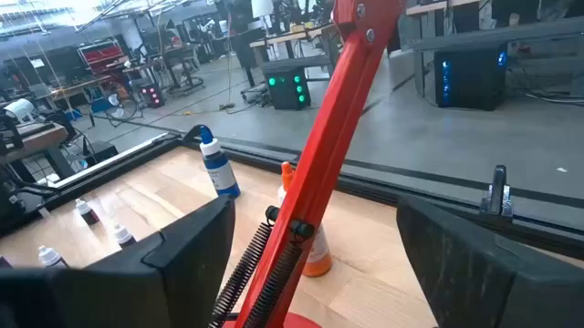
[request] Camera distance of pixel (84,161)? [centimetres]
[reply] I'd estimate 229.9 centimetres.
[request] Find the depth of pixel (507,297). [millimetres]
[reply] I'd estimate 58 millimetres.
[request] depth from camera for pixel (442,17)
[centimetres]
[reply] Pixel (442,17) sits about 260.6 centimetres away.
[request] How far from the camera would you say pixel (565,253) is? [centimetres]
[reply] Approximately 23.8 centimetres.
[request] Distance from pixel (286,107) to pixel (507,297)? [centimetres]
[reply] They're about 370.4 centimetres apart.
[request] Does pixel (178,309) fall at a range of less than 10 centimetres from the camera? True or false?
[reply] true
